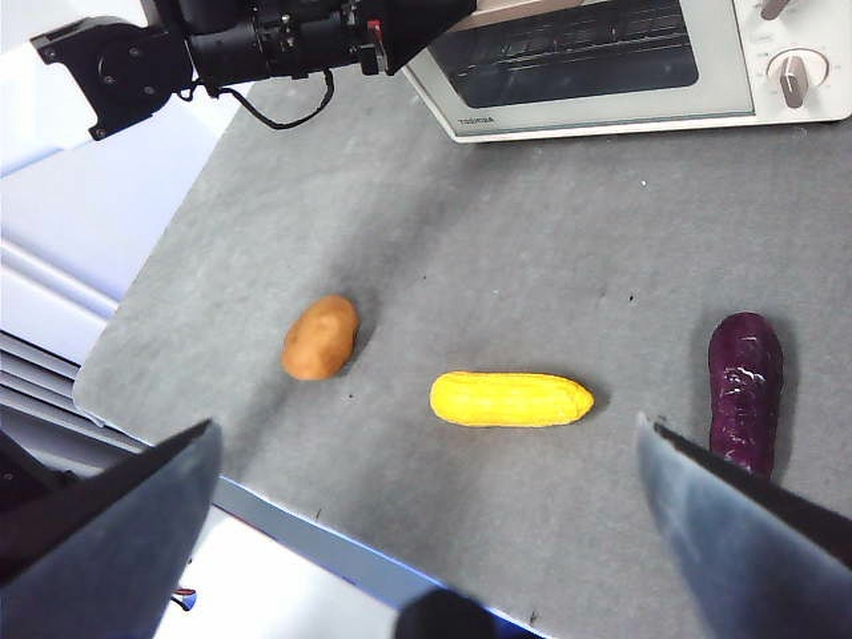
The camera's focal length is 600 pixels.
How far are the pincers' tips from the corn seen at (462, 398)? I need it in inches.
13.5
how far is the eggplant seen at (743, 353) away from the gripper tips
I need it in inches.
12.3
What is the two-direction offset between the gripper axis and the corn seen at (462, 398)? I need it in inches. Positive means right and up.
[0.8, -6.2]
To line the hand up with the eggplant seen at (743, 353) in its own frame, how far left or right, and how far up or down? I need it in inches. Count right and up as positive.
[7.6, -3.4]
